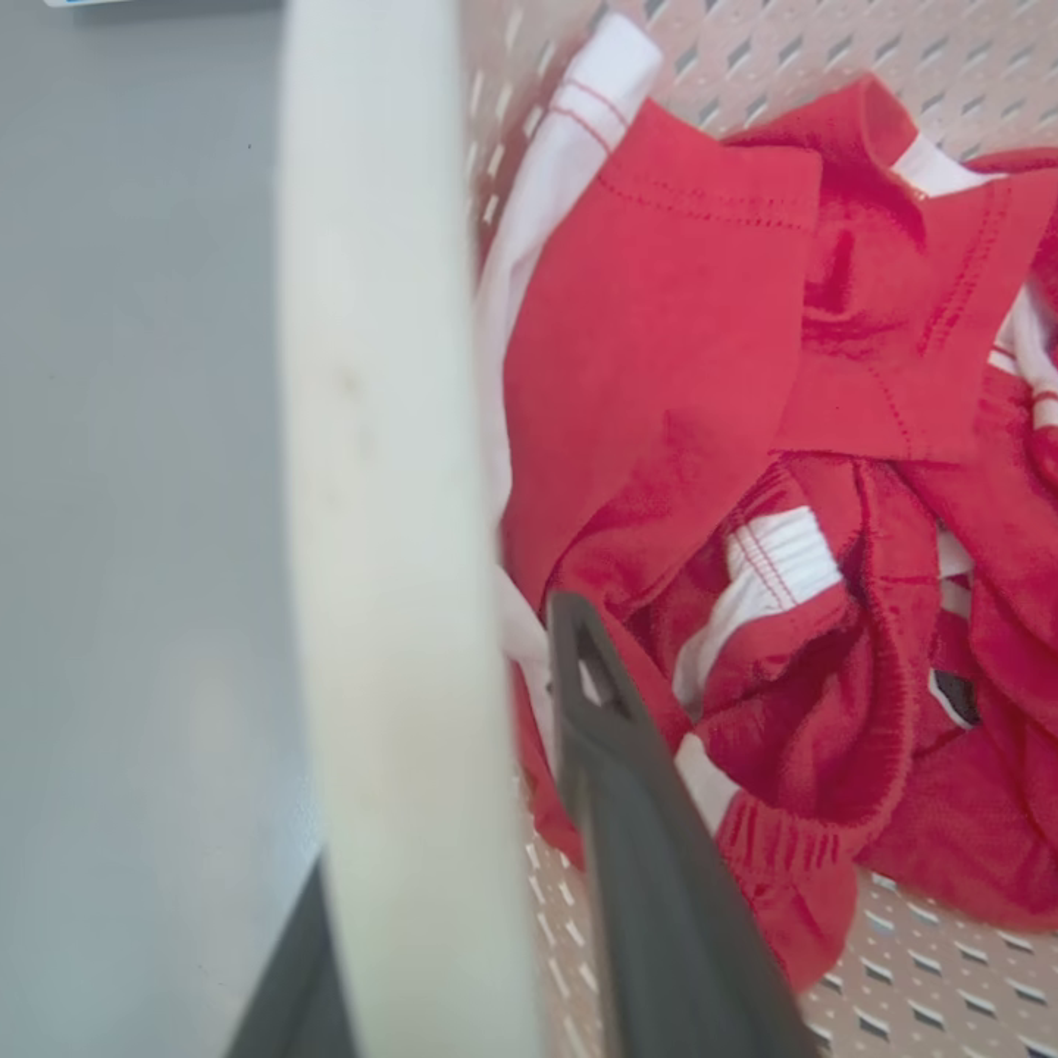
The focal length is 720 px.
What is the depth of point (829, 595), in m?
0.156
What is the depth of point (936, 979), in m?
0.147
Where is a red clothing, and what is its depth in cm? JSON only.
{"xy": [761, 384], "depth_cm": 14.8}
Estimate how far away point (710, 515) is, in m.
0.154
